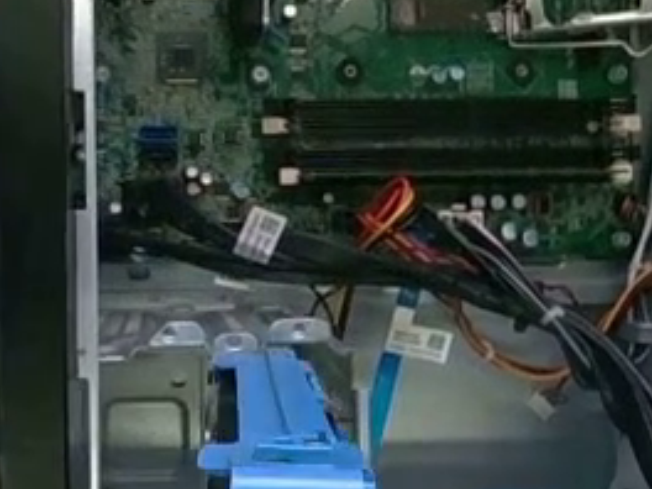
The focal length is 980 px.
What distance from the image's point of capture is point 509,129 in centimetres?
42.3

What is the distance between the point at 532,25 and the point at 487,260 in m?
0.112

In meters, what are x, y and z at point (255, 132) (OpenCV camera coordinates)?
(-0.030, -0.048, 0.413)

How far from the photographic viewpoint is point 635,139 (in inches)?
16.68

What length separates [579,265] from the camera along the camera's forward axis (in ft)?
1.451

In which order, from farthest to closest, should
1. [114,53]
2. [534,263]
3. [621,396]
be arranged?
[534,263] > [114,53] > [621,396]

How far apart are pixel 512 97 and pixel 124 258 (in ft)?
0.584

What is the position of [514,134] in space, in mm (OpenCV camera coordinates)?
(79, -47, 423)

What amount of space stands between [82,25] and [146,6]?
15.6cm

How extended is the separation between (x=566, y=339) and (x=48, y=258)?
19.9cm

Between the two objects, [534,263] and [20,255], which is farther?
[534,263]

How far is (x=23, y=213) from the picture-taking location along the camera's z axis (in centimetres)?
24.7

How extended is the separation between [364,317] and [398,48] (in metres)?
0.117

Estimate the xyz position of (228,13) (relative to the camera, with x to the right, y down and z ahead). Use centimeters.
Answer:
(-4.1, -9.8, 40.9)

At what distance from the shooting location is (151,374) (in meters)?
0.422

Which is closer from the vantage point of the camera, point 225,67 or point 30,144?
point 30,144

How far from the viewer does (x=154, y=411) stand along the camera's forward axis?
1.387ft

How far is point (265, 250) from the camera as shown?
1.123 ft

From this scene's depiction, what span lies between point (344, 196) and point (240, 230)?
79 mm

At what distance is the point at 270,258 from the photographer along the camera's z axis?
344 mm

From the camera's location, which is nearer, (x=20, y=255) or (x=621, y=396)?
(x=20, y=255)

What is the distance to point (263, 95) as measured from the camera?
0.413m

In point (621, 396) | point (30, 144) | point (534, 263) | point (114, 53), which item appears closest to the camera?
point (30, 144)
